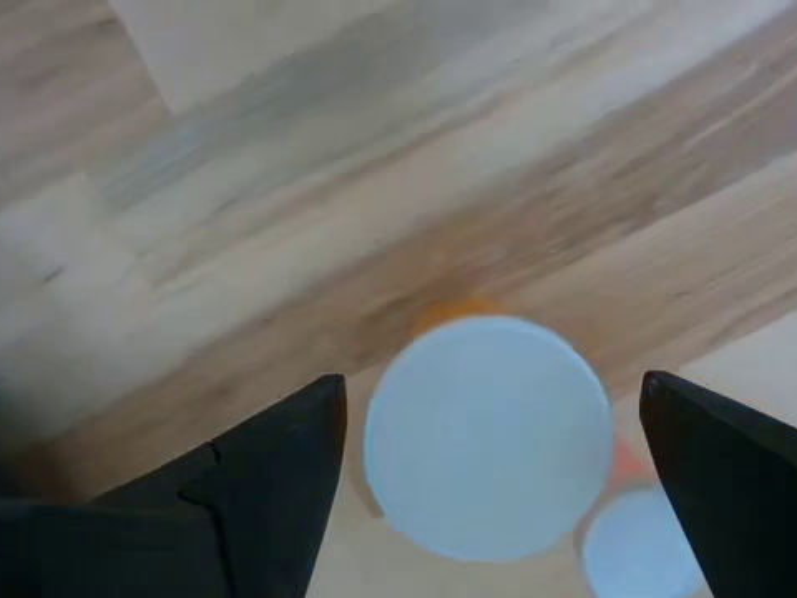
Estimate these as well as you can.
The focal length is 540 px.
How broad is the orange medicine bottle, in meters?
0.04
